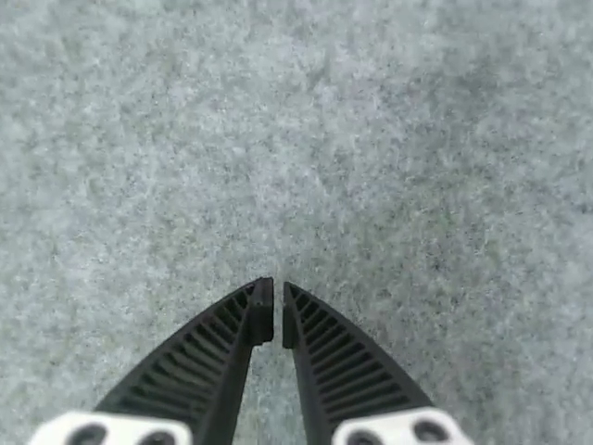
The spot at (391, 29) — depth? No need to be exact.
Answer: 6 in
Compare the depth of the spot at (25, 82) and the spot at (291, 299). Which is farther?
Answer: the spot at (25, 82)
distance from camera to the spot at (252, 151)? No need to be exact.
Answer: 6 in
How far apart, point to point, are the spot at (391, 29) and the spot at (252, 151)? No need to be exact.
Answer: 3 in
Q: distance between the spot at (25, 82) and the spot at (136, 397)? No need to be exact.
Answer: 5 in
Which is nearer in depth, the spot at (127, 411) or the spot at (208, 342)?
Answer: the spot at (127, 411)
